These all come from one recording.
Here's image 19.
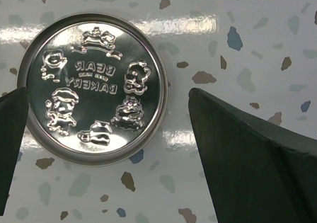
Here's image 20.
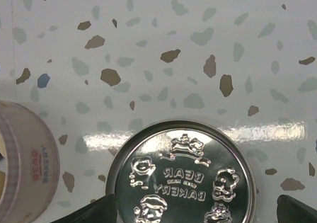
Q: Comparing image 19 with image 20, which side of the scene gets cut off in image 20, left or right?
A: right
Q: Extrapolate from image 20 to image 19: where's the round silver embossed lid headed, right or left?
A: left
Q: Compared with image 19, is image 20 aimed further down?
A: no
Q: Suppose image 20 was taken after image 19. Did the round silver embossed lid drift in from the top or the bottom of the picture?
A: the top
